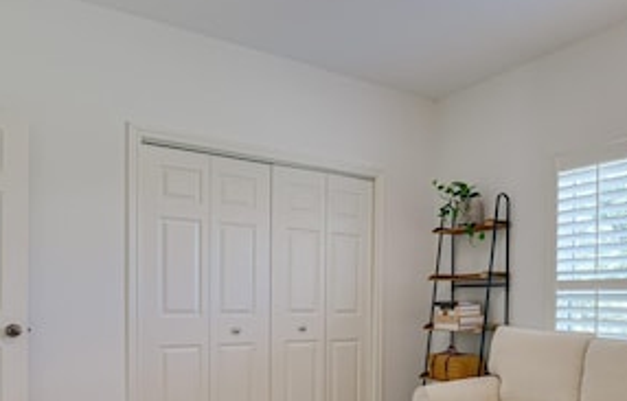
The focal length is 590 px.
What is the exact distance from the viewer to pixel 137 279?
3586 mm

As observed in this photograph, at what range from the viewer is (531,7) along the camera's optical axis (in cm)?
310

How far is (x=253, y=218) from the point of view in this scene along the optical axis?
3.97m

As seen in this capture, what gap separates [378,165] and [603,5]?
1.90 metres

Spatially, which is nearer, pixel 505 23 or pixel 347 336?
pixel 505 23

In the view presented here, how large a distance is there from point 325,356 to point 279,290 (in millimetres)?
577

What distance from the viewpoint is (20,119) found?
337 centimetres

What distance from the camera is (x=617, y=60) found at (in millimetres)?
3148

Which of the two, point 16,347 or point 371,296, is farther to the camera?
point 371,296

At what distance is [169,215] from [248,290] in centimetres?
65

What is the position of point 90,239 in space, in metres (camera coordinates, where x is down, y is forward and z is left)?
(0.24, 3.52, 1.14)

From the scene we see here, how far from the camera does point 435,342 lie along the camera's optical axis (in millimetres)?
4328

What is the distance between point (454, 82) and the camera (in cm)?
429

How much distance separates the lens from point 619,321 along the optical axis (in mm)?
2905

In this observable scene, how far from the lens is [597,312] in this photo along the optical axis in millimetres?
3045

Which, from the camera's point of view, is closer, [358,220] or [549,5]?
[549,5]

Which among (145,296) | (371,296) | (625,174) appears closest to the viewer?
(625,174)

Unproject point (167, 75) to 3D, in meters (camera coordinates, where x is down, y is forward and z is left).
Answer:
(-0.69, 3.81, 0.78)

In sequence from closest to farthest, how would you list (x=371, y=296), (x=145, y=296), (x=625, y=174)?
(x=625, y=174), (x=145, y=296), (x=371, y=296)

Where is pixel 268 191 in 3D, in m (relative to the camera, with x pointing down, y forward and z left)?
(-0.03, 4.04, 0.25)

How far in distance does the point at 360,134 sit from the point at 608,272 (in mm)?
2045

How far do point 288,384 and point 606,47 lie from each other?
9.53 feet

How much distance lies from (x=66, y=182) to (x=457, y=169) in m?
2.49
